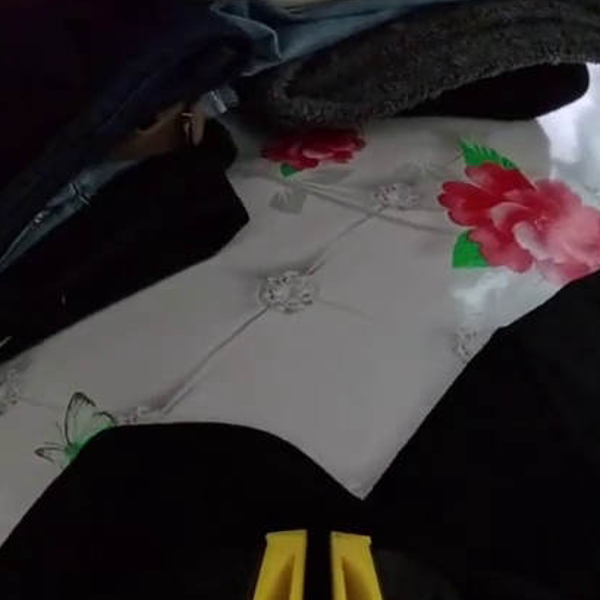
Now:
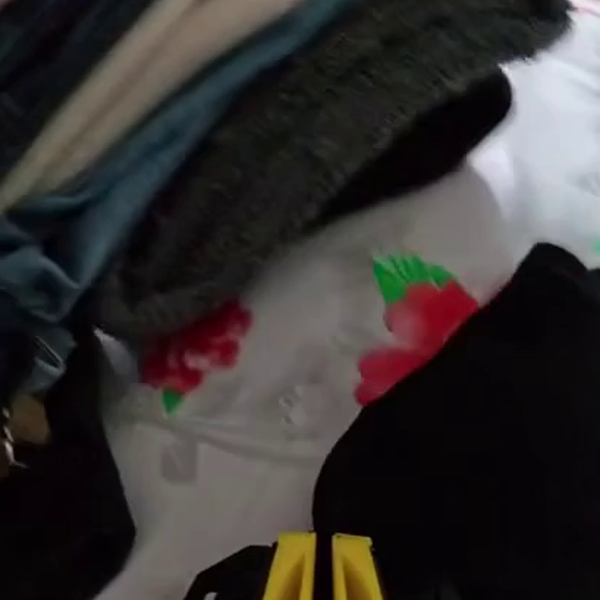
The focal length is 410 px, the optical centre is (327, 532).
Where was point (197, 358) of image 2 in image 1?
[314, 153]
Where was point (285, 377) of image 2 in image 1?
[386, 178]
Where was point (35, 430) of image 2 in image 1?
[195, 134]
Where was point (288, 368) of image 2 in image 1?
[389, 174]
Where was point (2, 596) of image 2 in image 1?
[92, 248]
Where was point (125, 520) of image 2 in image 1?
[242, 209]
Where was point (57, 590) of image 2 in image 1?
[150, 254]
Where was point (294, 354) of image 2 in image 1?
[395, 169]
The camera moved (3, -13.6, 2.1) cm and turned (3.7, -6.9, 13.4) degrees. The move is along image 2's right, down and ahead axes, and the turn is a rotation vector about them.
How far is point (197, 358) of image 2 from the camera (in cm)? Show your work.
In image 1: (314, 153)
Lens distortion: too large to triangulate
Depth ~ 19.7 cm
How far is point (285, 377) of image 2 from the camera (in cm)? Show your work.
In image 1: (386, 178)
Lens distortion: too large to triangulate
Depth ~ 18.5 cm
